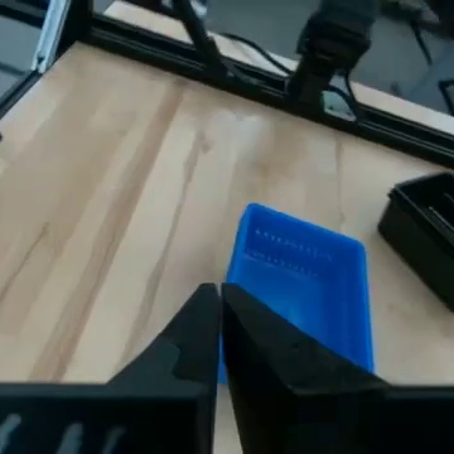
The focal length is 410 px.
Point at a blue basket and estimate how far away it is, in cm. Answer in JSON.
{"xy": [298, 264], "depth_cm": 39.4}
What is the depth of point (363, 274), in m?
0.340
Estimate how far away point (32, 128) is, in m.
0.471
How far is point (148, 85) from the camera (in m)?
0.586
